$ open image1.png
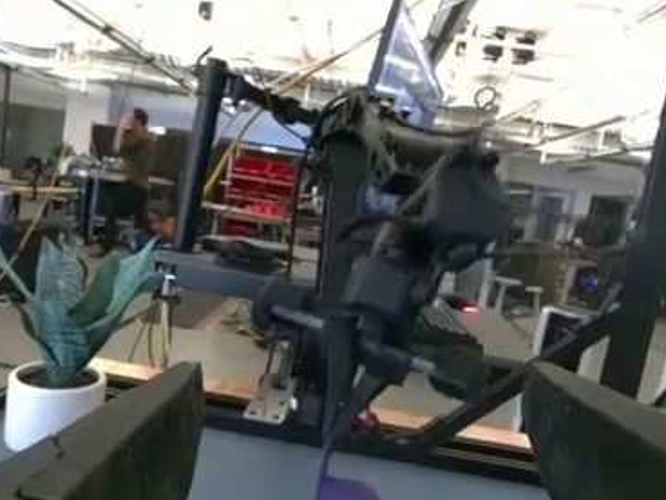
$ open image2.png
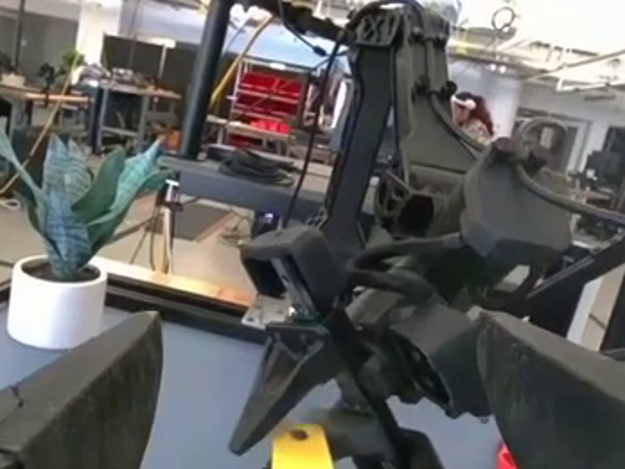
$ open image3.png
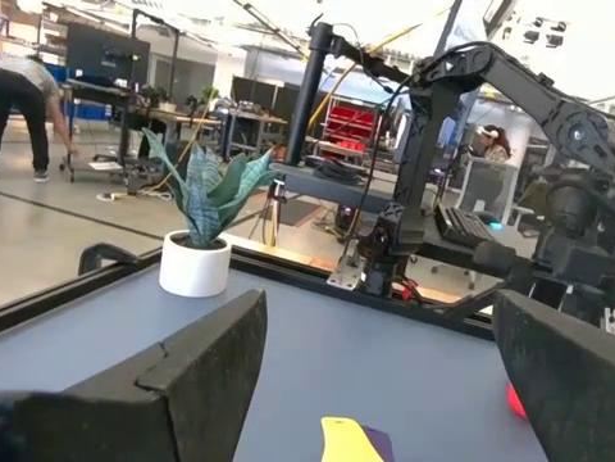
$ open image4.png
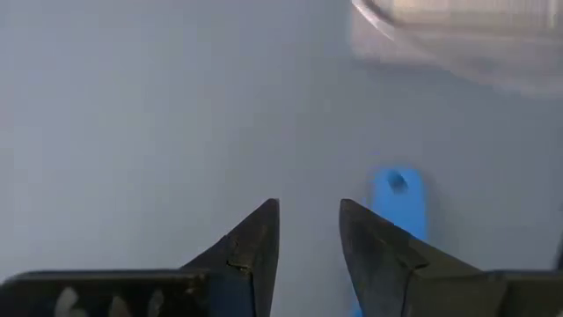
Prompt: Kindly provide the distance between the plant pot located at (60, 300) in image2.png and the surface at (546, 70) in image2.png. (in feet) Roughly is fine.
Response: 15 ft

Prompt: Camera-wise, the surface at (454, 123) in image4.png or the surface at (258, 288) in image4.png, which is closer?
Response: It looks like the surface at (258, 288) in image4.png is nearer.

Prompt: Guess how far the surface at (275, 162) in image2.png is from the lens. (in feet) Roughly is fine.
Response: It's roughly 4 ft from the lens.

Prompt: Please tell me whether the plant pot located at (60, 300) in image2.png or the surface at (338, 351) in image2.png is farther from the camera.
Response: It would be the plant pot located at (60, 300) in image2.png.

